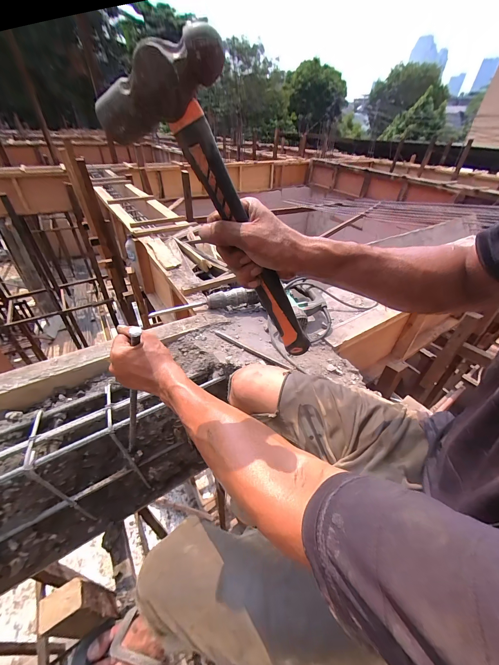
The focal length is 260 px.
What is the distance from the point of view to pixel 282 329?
1.255 ft

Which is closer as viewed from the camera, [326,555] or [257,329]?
[326,555]

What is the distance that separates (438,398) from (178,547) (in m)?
2.662

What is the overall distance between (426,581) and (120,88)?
378mm

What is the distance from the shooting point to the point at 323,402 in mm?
444

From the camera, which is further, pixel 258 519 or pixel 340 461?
pixel 340 461

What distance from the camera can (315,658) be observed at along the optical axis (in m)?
0.246

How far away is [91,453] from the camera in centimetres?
66.7

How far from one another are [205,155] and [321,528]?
0.311 meters

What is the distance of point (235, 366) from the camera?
67.6 cm

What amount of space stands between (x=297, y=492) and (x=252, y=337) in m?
0.576

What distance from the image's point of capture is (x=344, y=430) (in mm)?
419

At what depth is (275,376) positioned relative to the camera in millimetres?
493

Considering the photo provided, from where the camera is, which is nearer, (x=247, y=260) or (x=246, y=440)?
(x=246, y=440)

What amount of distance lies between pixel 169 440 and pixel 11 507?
0.341 m

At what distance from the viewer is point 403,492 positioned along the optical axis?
0.167 metres

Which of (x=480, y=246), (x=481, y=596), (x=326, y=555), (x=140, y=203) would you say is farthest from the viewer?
(x=140, y=203)

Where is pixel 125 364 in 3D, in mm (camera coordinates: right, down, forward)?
(-182, 47, 377)

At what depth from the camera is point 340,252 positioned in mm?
299

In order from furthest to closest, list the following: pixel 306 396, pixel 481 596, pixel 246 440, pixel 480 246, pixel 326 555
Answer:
pixel 306 396 > pixel 480 246 > pixel 246 440 > pixel 326 555 > pixel 481 596

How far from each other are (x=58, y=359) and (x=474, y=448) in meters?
0.801

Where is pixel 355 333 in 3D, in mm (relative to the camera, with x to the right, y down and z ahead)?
(320, 4, 781)

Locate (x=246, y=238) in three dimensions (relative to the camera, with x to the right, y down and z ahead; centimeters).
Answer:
(-0.3, -9.6, 26.3)
